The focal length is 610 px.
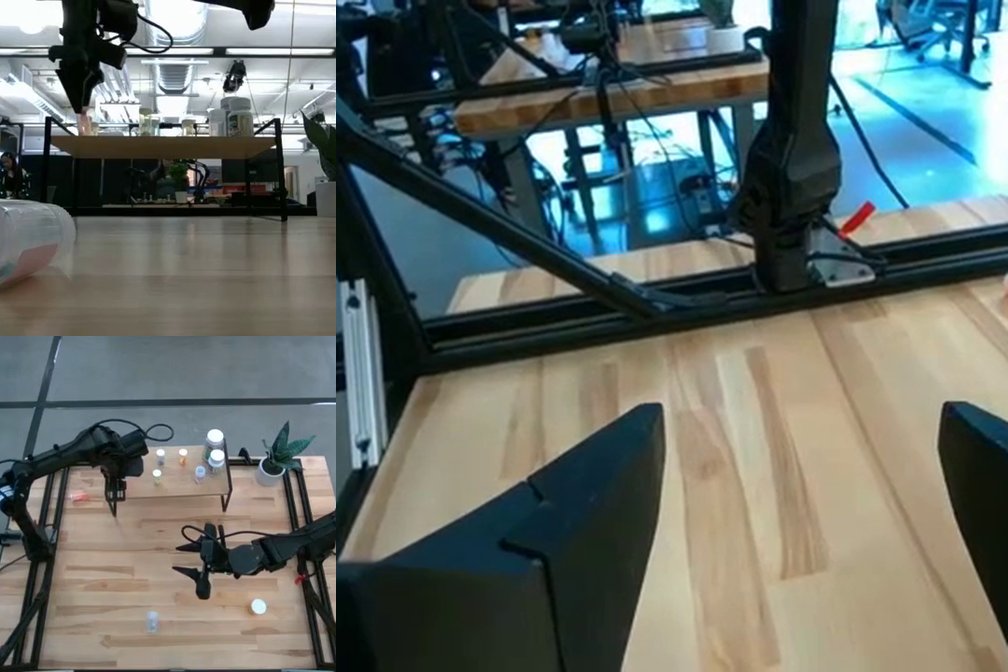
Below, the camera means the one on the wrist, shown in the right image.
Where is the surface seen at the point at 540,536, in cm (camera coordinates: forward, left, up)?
(6.4, 1.3, -2.0)

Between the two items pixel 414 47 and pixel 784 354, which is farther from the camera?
pixel 414 47

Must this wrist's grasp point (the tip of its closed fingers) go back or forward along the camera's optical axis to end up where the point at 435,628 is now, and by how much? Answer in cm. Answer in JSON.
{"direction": "back", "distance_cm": 6.2}

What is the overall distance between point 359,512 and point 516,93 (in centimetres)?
123.7

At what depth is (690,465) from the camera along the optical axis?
1.458 ft

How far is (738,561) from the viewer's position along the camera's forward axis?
1.224ft

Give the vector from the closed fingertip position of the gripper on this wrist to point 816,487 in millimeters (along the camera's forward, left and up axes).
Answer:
(299, -74, -87)

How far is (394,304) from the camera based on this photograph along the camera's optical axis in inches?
21.55

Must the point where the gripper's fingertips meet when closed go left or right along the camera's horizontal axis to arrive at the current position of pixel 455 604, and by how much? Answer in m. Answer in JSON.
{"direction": "left", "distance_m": 0.042}

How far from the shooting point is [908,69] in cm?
411.7

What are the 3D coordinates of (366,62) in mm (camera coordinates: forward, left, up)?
(1570, 730, 665)

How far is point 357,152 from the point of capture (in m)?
0.481

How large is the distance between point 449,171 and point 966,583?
1.552 metres

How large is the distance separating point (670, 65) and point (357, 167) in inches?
44.27

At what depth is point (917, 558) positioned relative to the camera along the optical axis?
0.347 meters

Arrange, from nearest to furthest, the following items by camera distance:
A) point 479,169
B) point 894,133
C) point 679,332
point 679,332 < point 479,169 < point 894,133

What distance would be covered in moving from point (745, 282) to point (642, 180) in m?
2.153

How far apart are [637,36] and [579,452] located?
1.953 m

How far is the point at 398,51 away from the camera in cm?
162.8

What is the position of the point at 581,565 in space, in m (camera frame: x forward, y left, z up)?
(0.069, 0.010, -0.025)

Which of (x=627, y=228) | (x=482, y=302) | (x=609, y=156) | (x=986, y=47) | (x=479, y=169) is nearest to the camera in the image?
(x=482, y=302)

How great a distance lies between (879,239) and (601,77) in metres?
0.953

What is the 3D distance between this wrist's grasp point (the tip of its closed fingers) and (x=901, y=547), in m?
0.297

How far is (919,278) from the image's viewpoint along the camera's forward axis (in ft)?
1.877

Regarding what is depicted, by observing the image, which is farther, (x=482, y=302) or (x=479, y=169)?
(x=479, y=169)

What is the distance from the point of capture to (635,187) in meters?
2.590

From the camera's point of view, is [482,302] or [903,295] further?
[482,302]
